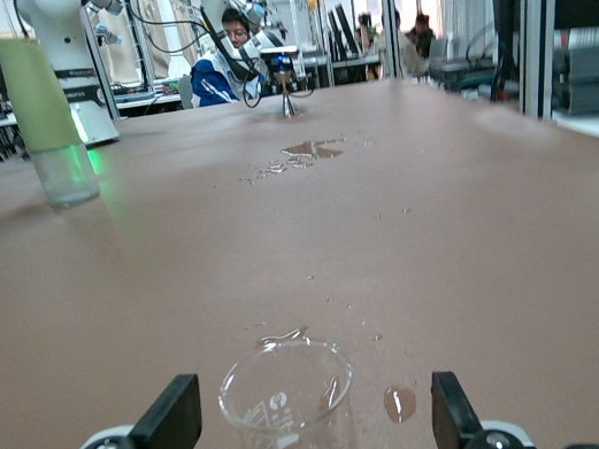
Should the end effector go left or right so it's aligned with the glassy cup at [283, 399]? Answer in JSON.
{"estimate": "left"}
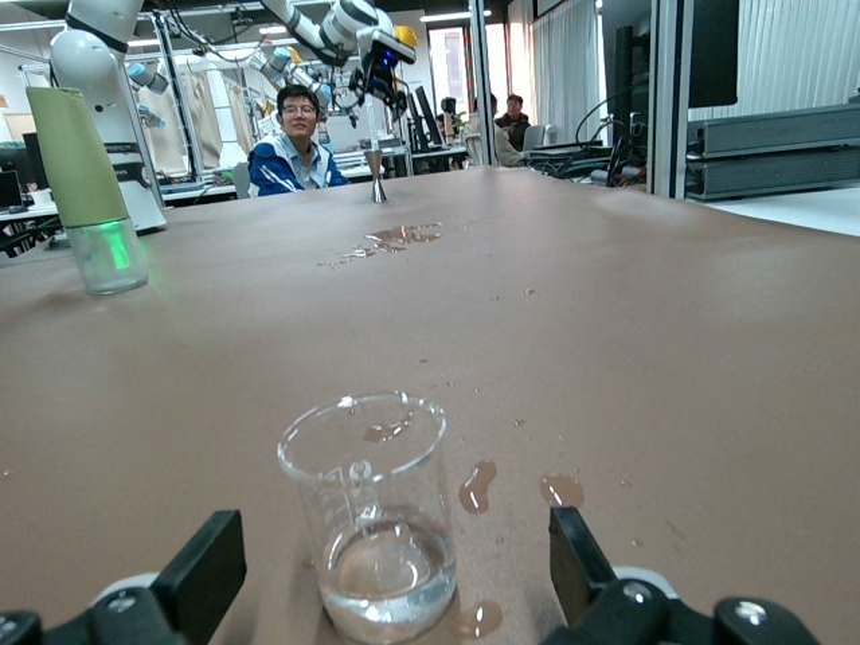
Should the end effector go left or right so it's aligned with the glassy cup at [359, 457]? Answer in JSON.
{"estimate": "left"}
